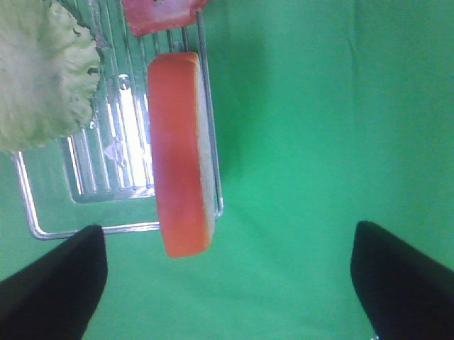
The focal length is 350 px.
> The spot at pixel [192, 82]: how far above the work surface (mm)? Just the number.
128
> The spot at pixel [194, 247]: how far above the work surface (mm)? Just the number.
131
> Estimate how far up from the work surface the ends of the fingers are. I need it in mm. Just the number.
167
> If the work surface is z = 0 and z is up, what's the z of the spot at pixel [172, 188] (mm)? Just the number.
142
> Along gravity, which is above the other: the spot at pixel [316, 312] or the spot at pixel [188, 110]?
spot at pixel [188, 110]
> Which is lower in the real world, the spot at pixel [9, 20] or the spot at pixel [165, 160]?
spot at pixel [9, 20]
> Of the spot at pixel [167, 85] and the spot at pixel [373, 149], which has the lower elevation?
spot at pixel [373, 149]
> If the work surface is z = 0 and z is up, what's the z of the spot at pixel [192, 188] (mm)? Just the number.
141
